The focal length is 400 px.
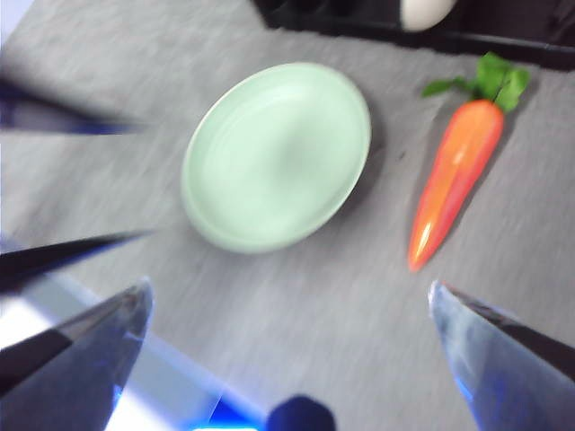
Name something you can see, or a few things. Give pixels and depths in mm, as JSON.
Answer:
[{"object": "carrot", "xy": [454, 180], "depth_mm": 319}, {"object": "green plate", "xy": [278, 153], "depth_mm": 424}]

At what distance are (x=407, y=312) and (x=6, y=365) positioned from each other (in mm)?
291

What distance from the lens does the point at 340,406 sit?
1.050 ft

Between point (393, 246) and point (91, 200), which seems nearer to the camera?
point (393, 246)

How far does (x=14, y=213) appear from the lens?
21.65 inches

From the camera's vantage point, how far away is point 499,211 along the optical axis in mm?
327

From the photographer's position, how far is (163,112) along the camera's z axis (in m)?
0.512

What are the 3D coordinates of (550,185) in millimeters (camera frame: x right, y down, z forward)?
(200, -23, 319)

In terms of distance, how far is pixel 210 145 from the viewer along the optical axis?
46.3cm

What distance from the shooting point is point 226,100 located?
46.2cm

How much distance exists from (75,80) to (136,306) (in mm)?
614

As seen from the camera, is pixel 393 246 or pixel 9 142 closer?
pixel 393 246

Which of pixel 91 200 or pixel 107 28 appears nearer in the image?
pixel 91 200

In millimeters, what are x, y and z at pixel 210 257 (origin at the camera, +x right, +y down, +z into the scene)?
(-86, 44, 412)

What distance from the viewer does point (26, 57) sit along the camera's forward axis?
68.4 cm

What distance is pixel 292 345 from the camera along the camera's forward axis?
35.1cm

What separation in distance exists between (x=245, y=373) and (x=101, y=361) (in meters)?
0.283

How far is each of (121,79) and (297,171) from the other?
0.325 meters
